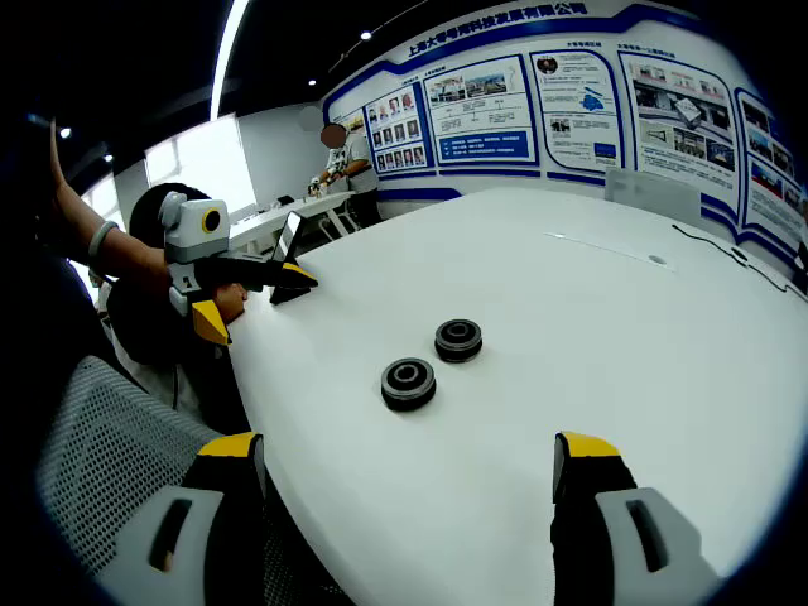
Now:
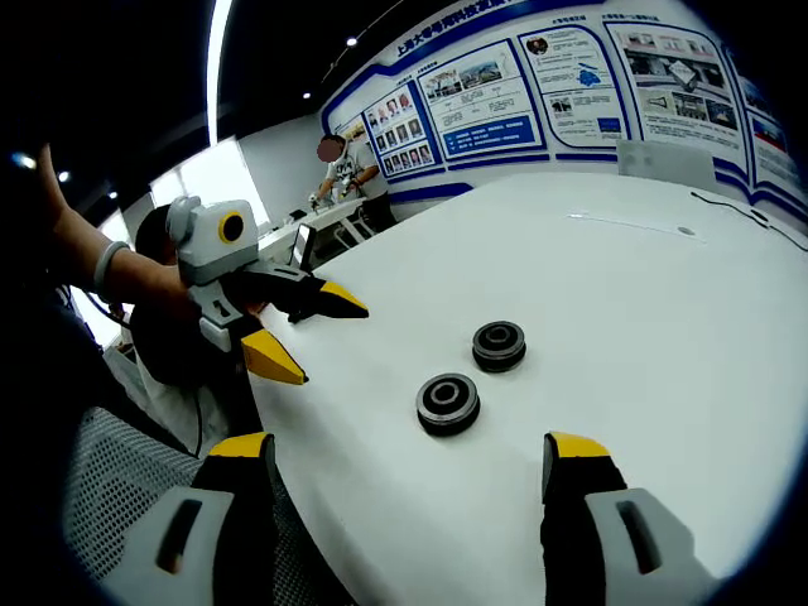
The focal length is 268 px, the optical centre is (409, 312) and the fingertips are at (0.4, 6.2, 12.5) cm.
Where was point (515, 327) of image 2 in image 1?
[474, 325]
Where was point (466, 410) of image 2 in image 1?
[423, 389]
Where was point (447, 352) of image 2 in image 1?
[412, 341]
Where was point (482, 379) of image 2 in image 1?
[441, 366]
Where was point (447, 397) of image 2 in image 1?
[408, 376]
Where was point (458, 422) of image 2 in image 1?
[416, 398]
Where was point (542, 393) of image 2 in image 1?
[493, 383]
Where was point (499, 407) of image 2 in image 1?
[455, 391]
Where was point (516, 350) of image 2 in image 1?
[473, 344]
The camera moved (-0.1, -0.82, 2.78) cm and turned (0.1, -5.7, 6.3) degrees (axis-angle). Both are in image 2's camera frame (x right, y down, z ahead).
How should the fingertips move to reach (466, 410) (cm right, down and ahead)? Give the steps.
In image 1: (423, 389)
Lens distortion: too large to triangulate
Estimated depth ~ 15.6 cm
Right of the camera ~ 3.6 cm
Down from the camera ~ 6.1 cm
From the fingertips = (right, down, depth) - fingertips = (3.6, 6.1, 15.6) - (0.4, 6.2, 12.5) = (3.2, -0.1, 3.1) cm
Between the fingers? no
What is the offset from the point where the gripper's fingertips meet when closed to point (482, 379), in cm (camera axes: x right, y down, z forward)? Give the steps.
In image 1: (441, 366)
Lens distortion: too large to triangulate
Estimated depth ~ 19.5 cm
Right of the camera ~ 5.6 cm
Down from the camera ~ 5.1 cm
From the fingertips = (right, down, depth) - fingertips = (5.6, 5.1, 19.5) - (0.4, 6.2, 12.5) = (5.2, -1.1, 7.0) cm
Between the fingers? no
